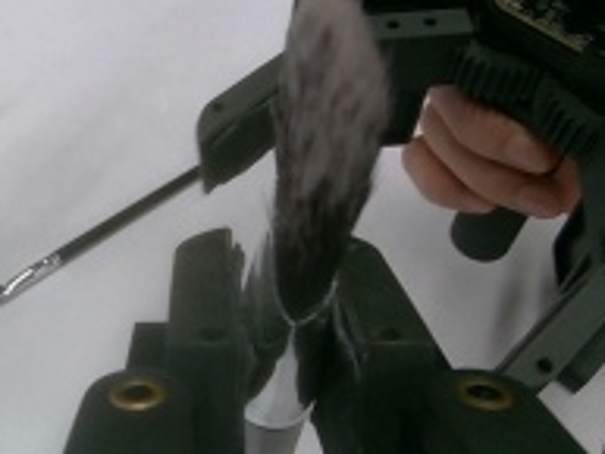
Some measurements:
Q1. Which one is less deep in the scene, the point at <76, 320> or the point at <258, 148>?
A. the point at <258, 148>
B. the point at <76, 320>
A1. A

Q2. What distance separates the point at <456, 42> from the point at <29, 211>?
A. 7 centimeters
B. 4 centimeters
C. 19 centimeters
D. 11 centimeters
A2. C

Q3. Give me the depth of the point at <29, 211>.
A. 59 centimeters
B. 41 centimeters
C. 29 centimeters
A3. C

